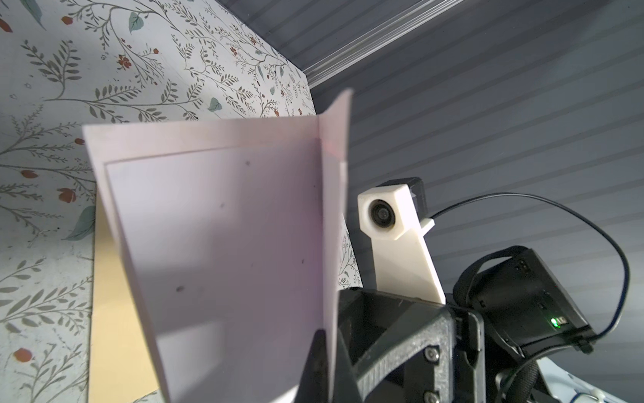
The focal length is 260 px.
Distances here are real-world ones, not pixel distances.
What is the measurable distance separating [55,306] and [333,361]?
0.225 metres

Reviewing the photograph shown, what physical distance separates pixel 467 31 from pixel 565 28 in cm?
18.5

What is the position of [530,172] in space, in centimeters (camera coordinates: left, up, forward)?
(-46.0, 6.1, 55.7)

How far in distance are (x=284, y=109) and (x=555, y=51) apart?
58.9 centimetres

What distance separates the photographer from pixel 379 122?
705 mm

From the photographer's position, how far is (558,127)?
1.751 ft

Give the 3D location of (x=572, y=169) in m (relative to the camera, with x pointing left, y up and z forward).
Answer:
(-0.522, 0.064, 0.526)

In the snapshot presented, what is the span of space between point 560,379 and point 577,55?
1.970ft

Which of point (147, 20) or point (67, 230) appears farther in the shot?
point (147, 20)

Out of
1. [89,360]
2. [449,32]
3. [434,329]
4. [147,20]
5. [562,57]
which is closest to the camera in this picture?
[434,329]

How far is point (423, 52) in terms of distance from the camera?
64.9cm

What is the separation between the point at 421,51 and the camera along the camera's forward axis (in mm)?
650

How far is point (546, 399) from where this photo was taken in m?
0.218

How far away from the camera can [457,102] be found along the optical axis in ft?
2.023

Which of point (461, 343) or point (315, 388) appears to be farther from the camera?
point (461, 343)

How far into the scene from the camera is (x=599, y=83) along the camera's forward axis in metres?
0.503

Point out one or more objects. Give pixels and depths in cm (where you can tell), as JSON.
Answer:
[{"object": "tan envelope", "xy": [114, 305], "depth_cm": 21.6}, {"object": "letter", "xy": [217, 226]}]

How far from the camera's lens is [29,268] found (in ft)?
0.593
